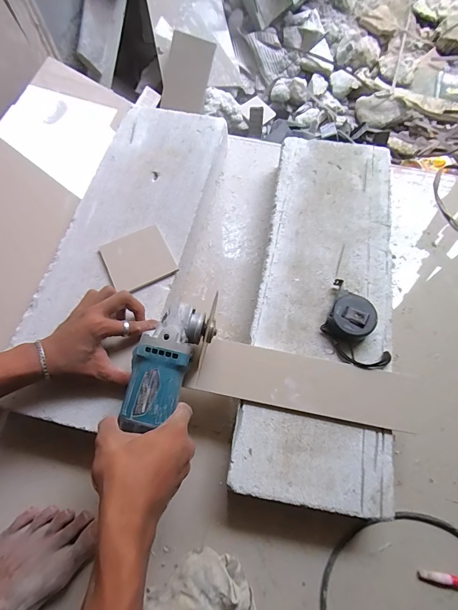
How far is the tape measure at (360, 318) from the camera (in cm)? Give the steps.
Edges: (333, 281), (389, 363)
True size ≈ 14.0 cm
Size in the image = √((389 - 333)² + (363 - 281)²) = 99 px
Focal length ≈ 330 px
Distance = focal length · true size / size in the image = 330 · 14.0 / 99 = 46.7 cm
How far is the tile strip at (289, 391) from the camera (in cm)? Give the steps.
Edges: (202, 363), (419, 407)
True size ≈ 29.9 cm
Size in the image = √((419 - 202)² + (407 - 363)²) = 221 px
Distance = focal length · true size / size in the image = 330 · 29.9 / 221 = 44.6 cm
